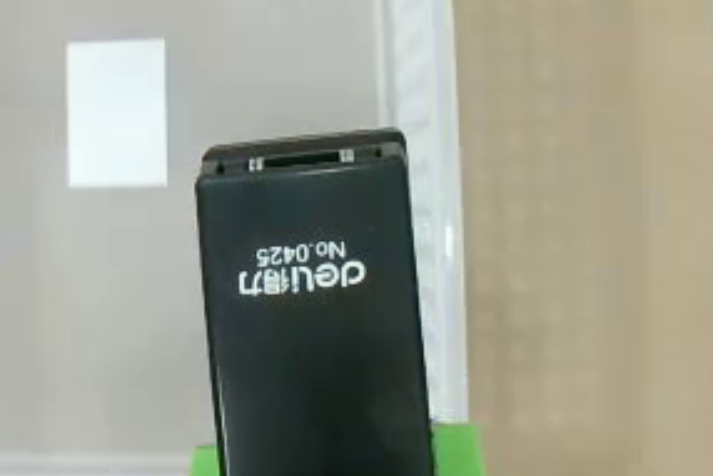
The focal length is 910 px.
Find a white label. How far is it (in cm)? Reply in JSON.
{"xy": [115, 113], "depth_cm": 30.9}
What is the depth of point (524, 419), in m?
0.308
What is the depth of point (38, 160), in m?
0.311
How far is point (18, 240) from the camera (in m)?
0.313
